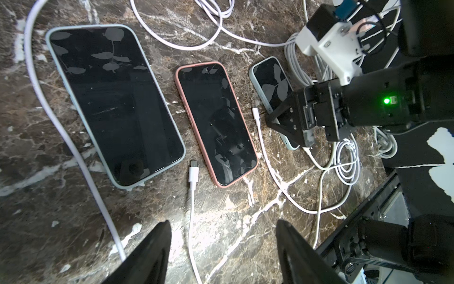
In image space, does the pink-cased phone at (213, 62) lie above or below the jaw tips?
Above.

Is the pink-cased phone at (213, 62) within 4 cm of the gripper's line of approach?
No.

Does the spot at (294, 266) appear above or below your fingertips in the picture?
Below.

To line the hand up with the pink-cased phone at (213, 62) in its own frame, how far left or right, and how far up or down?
Left: 1.3 cm and up: 7.5 cm.

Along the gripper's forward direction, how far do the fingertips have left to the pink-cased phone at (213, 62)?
About 17.6 cm.

